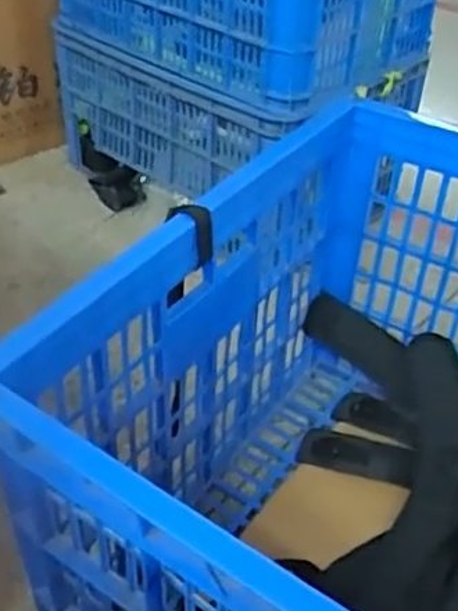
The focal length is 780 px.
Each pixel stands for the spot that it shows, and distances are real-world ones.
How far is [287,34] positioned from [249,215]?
390 millimetres

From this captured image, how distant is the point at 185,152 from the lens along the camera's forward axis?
132.9cm

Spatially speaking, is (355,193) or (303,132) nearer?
(303,132)

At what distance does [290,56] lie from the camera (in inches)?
42.83

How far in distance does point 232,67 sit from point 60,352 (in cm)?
69.8

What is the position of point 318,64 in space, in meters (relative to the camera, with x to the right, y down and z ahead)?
(0.129, -0.350, 1.139)

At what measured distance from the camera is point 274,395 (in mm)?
1089

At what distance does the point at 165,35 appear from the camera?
4.122 feet

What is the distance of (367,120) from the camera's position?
92.7 cm

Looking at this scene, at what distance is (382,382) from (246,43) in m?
0.52

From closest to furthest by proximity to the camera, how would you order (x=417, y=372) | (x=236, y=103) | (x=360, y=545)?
(x=360, y=545), (x=417, y=372), (x=236, y=103)

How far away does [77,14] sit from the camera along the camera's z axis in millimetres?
1371

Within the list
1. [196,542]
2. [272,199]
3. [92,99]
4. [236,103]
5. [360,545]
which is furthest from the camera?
[92,99]

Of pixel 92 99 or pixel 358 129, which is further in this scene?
pixel 92 99

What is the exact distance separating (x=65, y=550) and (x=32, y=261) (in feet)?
2.59

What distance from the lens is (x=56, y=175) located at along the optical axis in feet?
5.12

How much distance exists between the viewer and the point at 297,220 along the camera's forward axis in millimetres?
926

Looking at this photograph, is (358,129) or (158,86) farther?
(158,86)

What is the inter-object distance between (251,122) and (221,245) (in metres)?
0.45

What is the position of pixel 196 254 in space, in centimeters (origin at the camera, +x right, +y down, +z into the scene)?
(-3.2, -4.9, 75.2)

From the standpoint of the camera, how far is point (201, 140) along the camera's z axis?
4.252ft

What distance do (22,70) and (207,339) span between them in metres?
0.90

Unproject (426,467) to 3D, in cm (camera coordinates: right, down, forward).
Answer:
(23.6, 19.3, 94.1)
